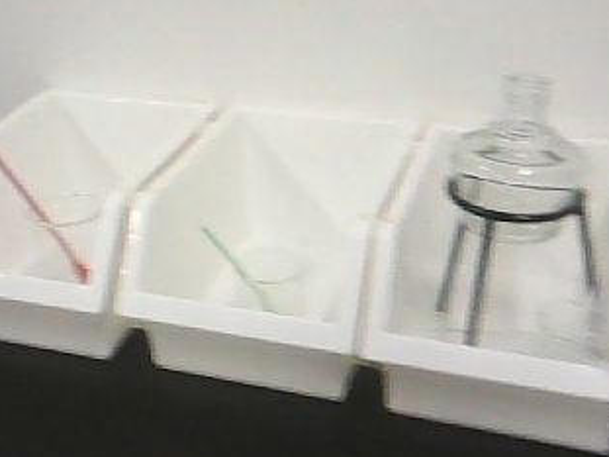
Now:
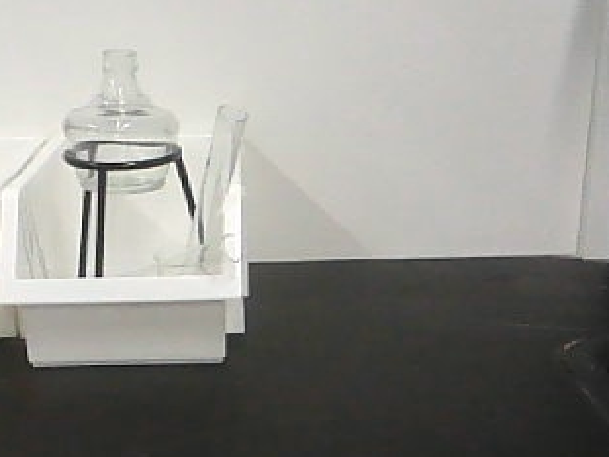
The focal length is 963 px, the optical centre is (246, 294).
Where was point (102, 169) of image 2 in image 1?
[490, 218]
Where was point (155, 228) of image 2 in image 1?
[544, 278]
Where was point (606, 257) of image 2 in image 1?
out of view
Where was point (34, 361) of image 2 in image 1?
[390, 407]
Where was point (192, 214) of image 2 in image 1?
[587, 260]
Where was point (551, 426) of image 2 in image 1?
out of view
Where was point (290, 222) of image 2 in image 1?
out of view
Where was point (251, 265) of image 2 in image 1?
out of view
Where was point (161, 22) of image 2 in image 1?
[585, 11]
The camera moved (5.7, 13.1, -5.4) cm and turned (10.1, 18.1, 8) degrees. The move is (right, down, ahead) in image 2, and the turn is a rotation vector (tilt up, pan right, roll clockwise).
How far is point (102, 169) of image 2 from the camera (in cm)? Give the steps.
Same point in image 1: (490, 218)
Lens distortion: small
Without the rotation = (490, 218) rotated by (-10.1, -18.1, -8) degrees = (180, 378)
Parallax in y = 378 - 169 = 209 px
Pixels from centre = 378 - 294 = 84 px
Depth = (focal length * move down - pixels from centre * move ahead) / parallax = (963 * 13.1 - 84 * (-5.4)) / 209 = (12615.3 - (-453.6)) / 209 = 13068.9 / 209 = 62.5 cm
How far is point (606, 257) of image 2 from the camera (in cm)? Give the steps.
Same point in image 1: out of view, so can't triangulate
Depth ~ 81.5 cm
